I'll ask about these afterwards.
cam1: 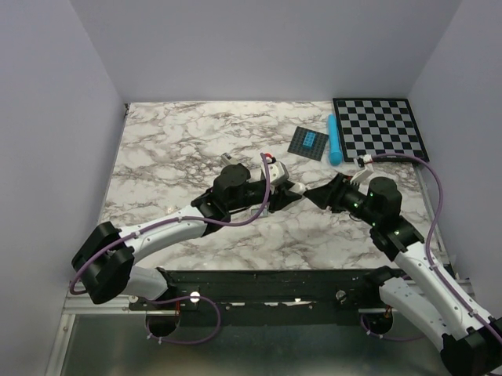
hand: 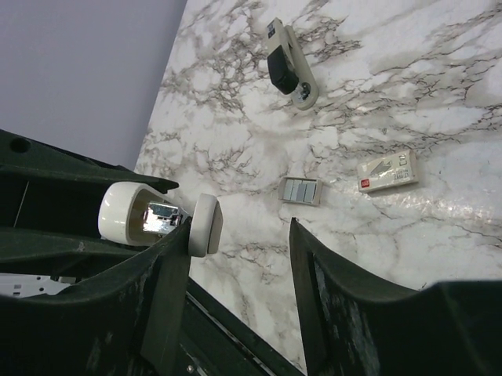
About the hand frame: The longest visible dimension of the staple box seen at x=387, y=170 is 0.06 m.
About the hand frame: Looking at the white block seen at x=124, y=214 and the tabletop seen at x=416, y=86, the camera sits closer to the white block.
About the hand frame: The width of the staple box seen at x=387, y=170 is 0.03 m.
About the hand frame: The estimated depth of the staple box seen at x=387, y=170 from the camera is 0.29 m.
